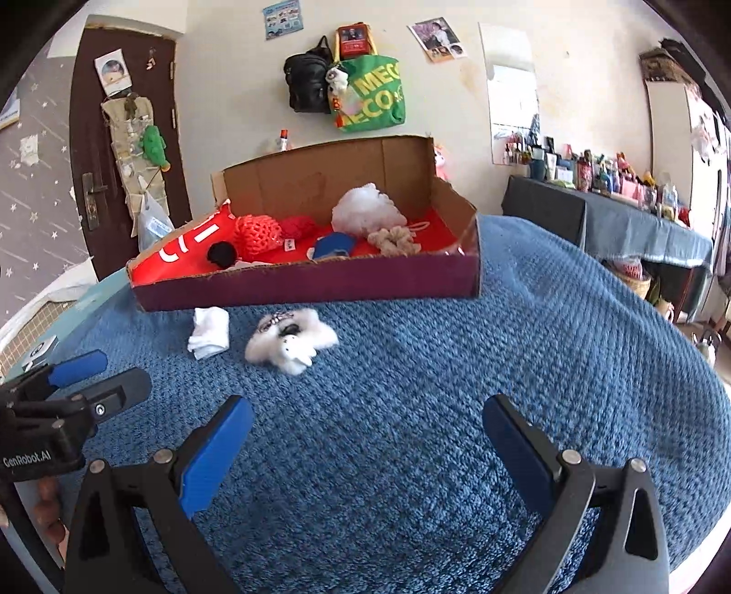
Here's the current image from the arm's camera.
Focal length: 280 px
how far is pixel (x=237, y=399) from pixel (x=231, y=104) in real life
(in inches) 65.6 inches
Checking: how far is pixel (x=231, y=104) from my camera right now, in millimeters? 1057 millimeters
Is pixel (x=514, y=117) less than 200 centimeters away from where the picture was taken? yep
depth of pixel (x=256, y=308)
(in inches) 9.1 inches
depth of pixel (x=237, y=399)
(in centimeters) 10.0 centimeters
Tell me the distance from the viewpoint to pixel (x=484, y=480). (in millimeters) 93 millimeters
